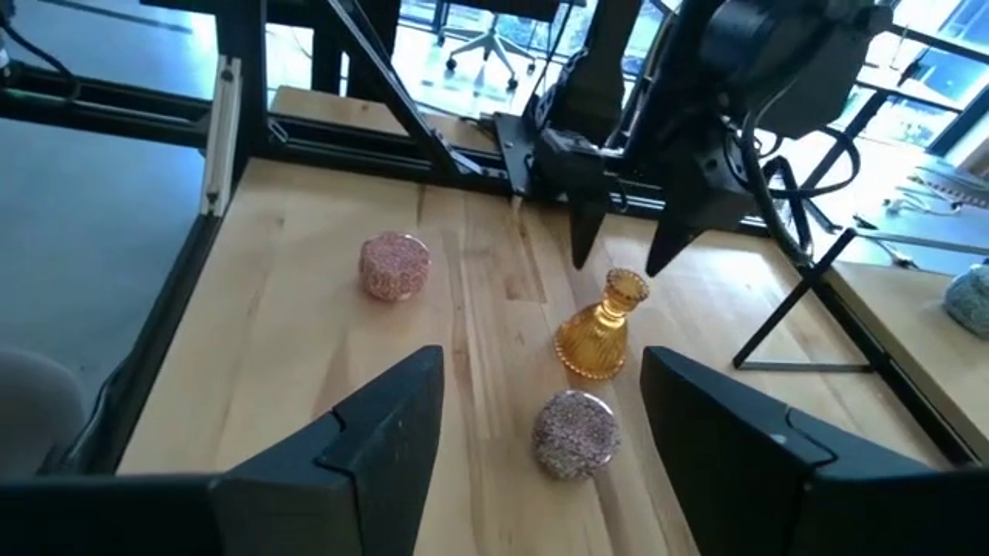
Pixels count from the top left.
Query: Please estimate the fingertips' distance from the amber flask-shaped candle stick holder at pixel (592,334).
[A] 35.1 cm
[B] 9.1 cm
[C] 17.8 cm
[D] 4.6 cm
Result: [A]
